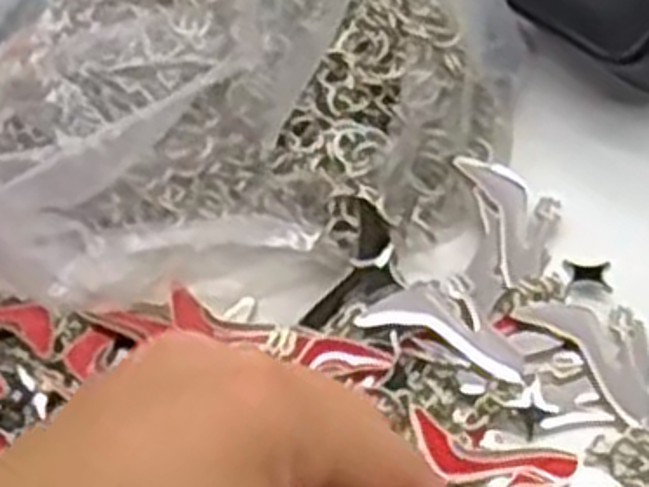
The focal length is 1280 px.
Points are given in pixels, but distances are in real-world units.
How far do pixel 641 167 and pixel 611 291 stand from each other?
1.87 inches

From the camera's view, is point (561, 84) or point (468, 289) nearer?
point (468, 289)

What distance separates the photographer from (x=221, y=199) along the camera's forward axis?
1.276 ft

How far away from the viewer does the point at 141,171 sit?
0.392 meters

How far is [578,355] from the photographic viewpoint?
351 mm

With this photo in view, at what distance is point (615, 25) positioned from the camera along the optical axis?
0.375 meters

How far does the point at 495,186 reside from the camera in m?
0.377

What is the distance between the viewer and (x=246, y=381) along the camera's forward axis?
0.788ft

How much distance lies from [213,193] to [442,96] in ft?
0.244

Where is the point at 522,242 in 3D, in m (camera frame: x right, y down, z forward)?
(0.058, 0.000, 0.371)

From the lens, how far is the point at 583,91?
0.407m

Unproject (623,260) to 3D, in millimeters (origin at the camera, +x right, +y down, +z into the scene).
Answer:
(88, 5, 371)

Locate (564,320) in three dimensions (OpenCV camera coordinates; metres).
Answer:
(0.068, 0.022, 0.357)

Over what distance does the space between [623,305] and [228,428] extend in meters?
0.163

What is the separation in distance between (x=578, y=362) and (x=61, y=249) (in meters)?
0.143

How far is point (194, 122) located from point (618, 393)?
151 millimetres

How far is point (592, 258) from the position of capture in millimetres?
371

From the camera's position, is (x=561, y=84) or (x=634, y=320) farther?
(x=561, y=84)

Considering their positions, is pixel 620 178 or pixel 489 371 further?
pixel 620 178

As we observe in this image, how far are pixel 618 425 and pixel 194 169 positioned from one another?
5.83 inches

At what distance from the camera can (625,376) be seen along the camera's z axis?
0.347 meters
